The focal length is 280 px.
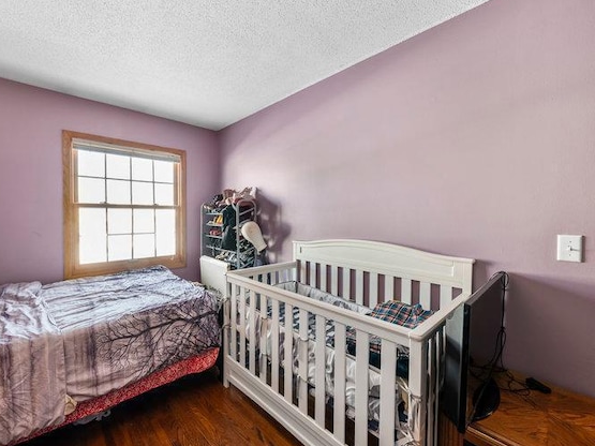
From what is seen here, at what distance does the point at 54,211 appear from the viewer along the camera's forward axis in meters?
2.38

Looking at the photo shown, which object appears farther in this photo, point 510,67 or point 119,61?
point 119,61

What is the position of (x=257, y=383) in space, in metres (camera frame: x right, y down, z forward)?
(-0.25, 0.99, 1.73)

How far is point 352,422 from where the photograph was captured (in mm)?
1351

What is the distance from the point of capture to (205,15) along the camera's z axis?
150 centimetres

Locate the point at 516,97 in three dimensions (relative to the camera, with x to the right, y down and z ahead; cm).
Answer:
(106, -61, 141)

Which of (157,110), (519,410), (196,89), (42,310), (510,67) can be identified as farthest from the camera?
(157,110)

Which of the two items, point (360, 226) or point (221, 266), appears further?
point (221, 266)

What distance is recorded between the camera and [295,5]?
1.46 meters

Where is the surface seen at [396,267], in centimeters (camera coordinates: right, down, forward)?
(62, 28, 182)

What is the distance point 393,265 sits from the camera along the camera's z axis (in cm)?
183

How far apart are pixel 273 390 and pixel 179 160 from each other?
8.44 ft

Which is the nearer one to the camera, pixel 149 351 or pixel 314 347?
pixel 314 347

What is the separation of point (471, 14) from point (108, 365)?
2745 mm

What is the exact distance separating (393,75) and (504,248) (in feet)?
3.99

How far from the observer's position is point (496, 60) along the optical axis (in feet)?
4.79

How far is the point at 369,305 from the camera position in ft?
6.47

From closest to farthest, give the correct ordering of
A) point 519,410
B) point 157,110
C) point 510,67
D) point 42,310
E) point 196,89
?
point 519,410 < point 510,67 < point 42,310 < point 196,89 < point 157,110

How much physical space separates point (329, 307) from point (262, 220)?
67.5 inches

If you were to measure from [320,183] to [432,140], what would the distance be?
2.92 feet

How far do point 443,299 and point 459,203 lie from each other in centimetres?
55

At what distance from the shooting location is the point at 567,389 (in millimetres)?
1299

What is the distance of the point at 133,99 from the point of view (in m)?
2.53
